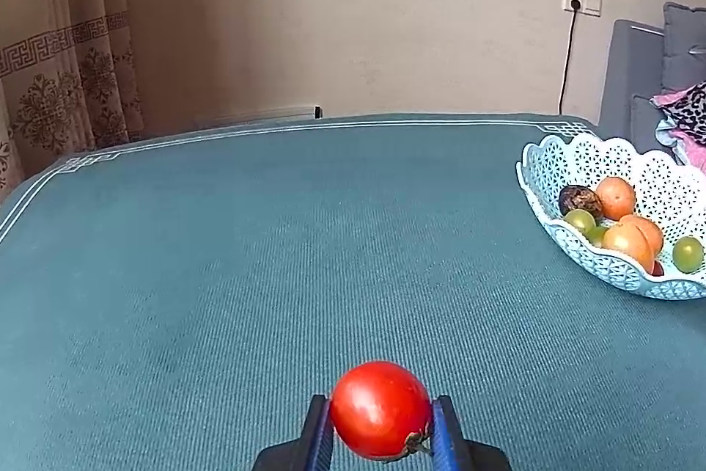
Between the bare teal cloth and the light blue lattice basket, which is at greater depth? Answer in JSON.

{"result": "light blue lattice basket"}

Edge to edge, how wide is the small red tomato seen at (380,411) (inches)? Roughly is fine. Answer in JSON.

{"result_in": 1}

How far off is the small red tomato seen at (380,411) from whoever took this picture (inches)? Roughly is fine. Answer in JSON.

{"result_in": 4}

